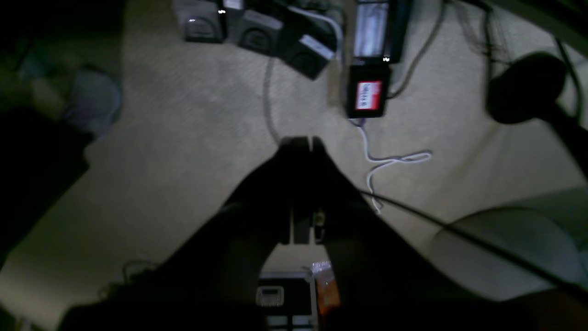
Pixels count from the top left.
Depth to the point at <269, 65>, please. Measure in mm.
352 millimetres.
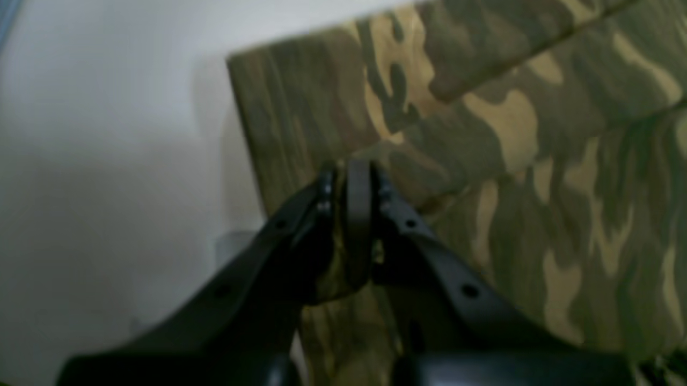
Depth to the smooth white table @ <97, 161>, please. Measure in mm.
173 millimetres.
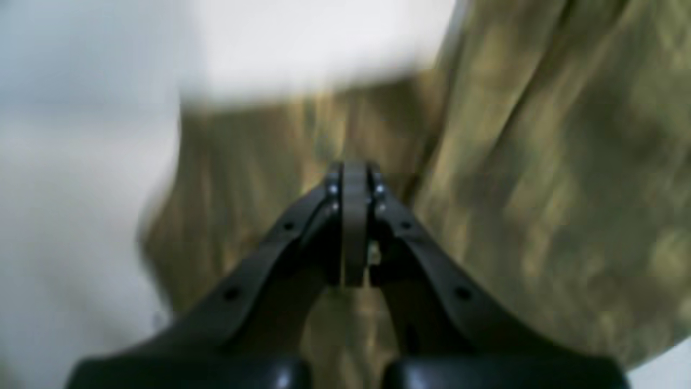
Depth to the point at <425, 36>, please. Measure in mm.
165 millimetres.
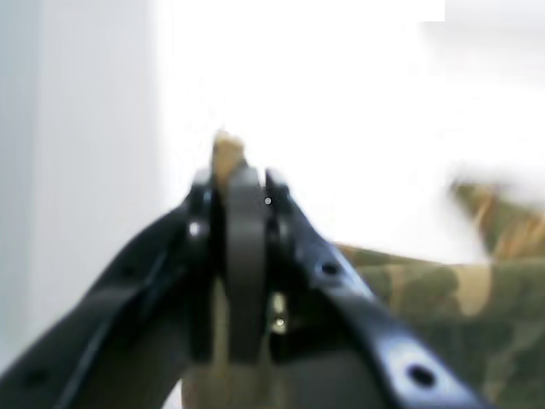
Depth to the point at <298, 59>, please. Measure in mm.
482 millimetres.
